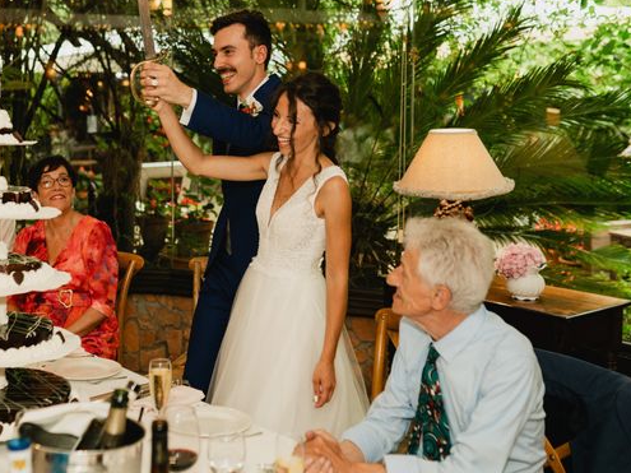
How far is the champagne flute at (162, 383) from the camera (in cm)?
209.4
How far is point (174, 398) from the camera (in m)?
2.322
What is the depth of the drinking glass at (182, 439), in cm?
182.8
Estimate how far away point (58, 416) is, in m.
1.716
